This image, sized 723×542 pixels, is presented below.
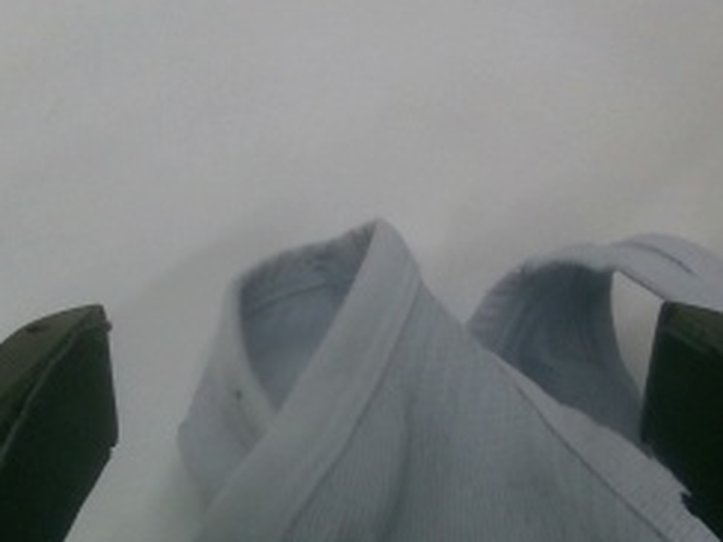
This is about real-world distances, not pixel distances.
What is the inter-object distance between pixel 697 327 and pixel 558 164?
0.189m

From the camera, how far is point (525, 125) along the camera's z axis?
27.1 centimetres

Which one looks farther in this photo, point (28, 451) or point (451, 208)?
point (451, 208)

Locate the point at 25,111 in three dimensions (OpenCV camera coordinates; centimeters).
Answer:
(-11.3, -5.4, 21.0)

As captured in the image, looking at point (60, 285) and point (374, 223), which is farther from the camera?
point (374, 223)

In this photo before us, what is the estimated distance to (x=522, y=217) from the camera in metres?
0.250

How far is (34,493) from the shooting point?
0.070 m

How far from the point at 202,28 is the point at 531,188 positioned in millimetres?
141

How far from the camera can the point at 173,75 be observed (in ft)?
0.763

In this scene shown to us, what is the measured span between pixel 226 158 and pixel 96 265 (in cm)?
5.9

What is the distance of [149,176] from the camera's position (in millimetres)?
212

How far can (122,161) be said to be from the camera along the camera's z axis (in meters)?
0.212

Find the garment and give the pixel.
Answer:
(354, 386)

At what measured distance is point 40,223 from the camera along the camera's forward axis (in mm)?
195

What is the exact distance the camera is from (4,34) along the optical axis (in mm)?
220

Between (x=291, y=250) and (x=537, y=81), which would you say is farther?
(x=537, y=81)

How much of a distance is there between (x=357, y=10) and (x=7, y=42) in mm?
136

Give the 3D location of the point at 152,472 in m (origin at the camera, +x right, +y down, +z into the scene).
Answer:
(-0.058, 0.056, 0.173)
